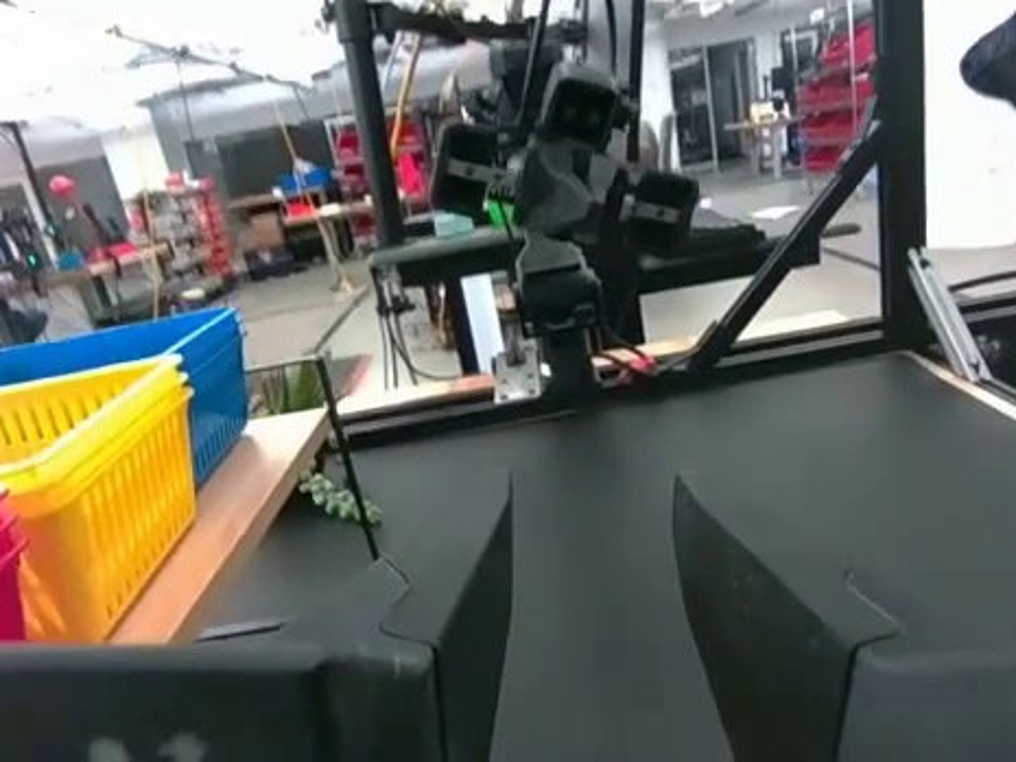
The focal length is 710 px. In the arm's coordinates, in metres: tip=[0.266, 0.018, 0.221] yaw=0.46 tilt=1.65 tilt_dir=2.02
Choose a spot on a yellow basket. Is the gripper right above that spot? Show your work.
Yellow basket: pixel (75, 437)
Spot straight below the gripper: below the image
Gap right in the image ~ -0.160 m
Gap up in the image ~ 0.109 m
Image right, in the arm's axes = (cos(yaw), sin(yaw)) = (cos(0.46), sin(0.46)) = (0.896, 0.444)
Image up, in the arm's axes = (-sin(yaw), cos(yaw)) = (-0.444, 0.896)
Move = gap right * image right + gap up * image up = -0.160 * (0.896, 0.444) + 0.109 * (-0.444, 0.896) = (-0.192, 0.027) m
Goal = tip + move = (0.266, 0.018) + (-0.192, 0.027) = (0.074, 0.045) m
Distance to move = sqrt((-0.192)**2 + 0.027**2) = 0.194 m
Lined up (within 0.02 m)? 0.194 >= 0.02, so no
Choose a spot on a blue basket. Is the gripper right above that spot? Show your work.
Blue basket: pixel (202, 335)
Spot straight below the gripper: below the image
Gap right in the image ~ -0.171 m
Gap up in the image ~ 0.231 m
Image right, in the arm's axes = (cos(yaw), sin(yaw)) = (cos(0.46), sin(0.46)) = (0.896, 0.444)
Image up, in the arm's axes = (-sin(yaw), cos(yaw)) = (-0.444, 0.896)
Move = gap right * image right + gap up * image up = -0.171 * (0.896, 0.444) + 0.231 * (-0.444, 0.896) = (-0.256, 0.131) m
Goal = tip + move = (0.266, 0.018) + (-0.256, 0.131) = (0.010, 0.149) m
Distance to move = sqrt((-0.256)**2 + 0.131**2) = 0.288 m
Lined up (within 0.02 m)? 0.288 >= 0.02, so no
